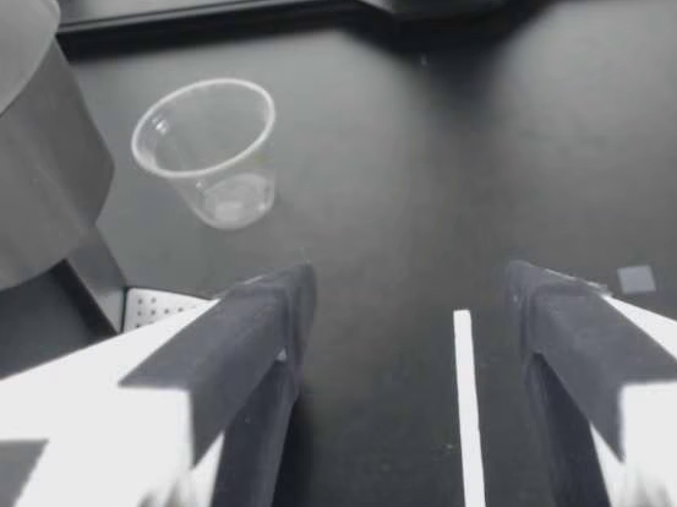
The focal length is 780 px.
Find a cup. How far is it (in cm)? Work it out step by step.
Pixel: (202, 137)
Edges: (203, 81), (203, 221)
Apparent span = 221 - 81 = 140 px
Actual span ≈ 9.2 cm
Depth = focal length × actual span / apparent span = 780 × 9.2 / 140 = 51.3 cm
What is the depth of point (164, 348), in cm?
8.1
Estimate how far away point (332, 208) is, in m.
0.511
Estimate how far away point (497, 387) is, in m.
0.417
